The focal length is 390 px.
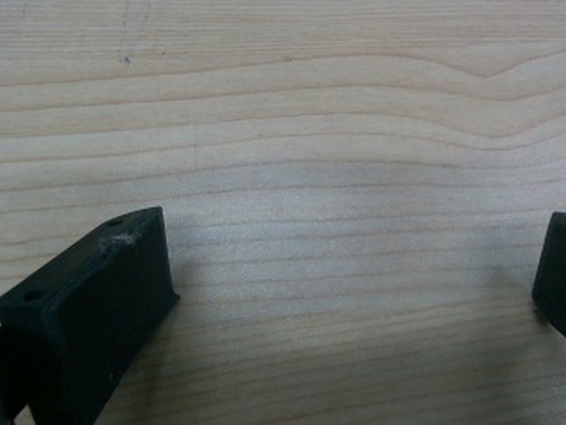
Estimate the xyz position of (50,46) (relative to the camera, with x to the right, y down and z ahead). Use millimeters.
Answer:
(-82, -58, 142)

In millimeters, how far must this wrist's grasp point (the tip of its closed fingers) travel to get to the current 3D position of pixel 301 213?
17

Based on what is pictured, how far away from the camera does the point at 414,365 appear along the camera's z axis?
0.291ft

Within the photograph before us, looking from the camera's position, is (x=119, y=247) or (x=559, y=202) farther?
(x=559, y=202)

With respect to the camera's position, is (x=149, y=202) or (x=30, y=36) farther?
(x=30, y=36)

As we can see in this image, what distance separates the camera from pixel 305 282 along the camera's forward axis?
100 millimetres

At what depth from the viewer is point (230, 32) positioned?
0.458 ft

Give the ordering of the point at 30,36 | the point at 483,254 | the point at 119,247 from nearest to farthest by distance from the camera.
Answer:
the point at 119,247 < the point at 483,254 < the point at 30,36

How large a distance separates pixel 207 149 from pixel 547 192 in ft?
0.331

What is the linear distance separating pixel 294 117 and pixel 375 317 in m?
0.066

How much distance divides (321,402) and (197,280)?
0.043 m

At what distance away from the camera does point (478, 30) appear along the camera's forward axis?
132 millimetres

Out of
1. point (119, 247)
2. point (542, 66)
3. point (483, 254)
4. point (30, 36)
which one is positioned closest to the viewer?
point (119, 247)

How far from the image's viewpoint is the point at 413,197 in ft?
0.352

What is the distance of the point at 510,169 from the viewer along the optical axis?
0.355 feet

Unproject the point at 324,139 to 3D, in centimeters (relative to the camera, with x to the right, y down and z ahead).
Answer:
(1.3, -2.3, 11.8)

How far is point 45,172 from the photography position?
0.120 metres

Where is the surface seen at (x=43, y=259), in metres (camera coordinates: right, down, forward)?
(-0.064, 0.013, 0.109)

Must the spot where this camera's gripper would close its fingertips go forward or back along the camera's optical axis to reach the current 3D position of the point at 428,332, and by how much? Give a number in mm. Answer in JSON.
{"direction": "back", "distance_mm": 21}

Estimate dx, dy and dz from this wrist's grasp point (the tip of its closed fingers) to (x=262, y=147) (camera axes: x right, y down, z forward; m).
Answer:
(-0.026, -0.027, 0.006)

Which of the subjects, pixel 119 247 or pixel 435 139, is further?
pixel 435 139

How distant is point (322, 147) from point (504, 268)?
0.061 metres

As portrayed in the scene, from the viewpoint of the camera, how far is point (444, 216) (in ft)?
0.341

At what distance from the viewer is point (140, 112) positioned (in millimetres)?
127

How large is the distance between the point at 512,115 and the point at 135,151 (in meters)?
0.118

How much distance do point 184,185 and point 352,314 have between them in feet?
0.197

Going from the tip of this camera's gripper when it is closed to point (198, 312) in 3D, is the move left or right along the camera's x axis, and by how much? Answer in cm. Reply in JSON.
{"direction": "left", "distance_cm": 4.1}
